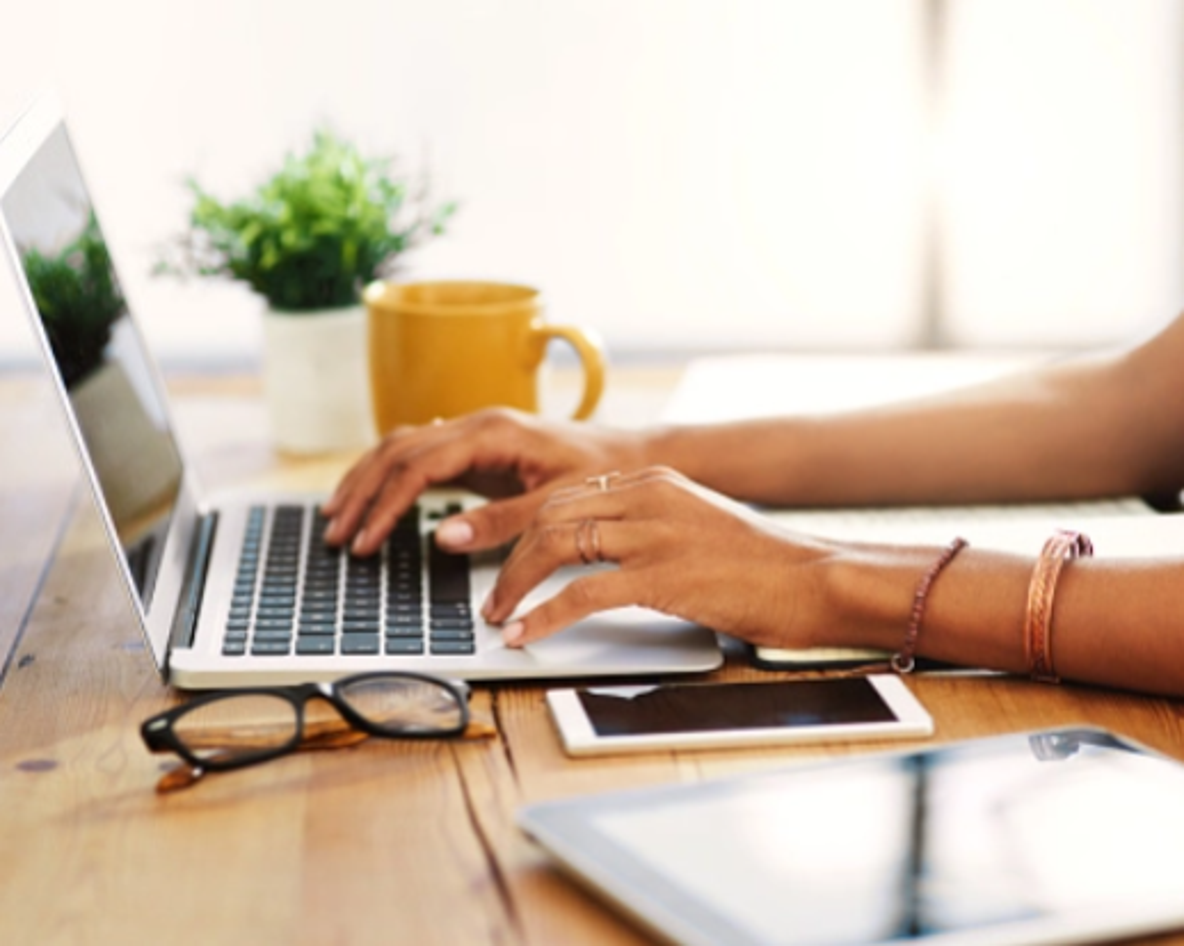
1. length the white smartphone at pixel <734, 716> please
Give it in millimetres. Format: JSON
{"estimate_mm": 137}
2. I'd like to know the width of the white ceramic planter at pixel <318, 380>. Give it in millimetres. Format: JSON
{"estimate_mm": 73}
3. The yellow mug at pixel <465, 350> to the white smartphone at pixel <734, 716>, how far? Give it in millimetres. Format: JSON
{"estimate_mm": 415}
4. How long is it, the yellow mug at pixel <465, 350>? Give it in millimetres. Format: JSON
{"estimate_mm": 116}
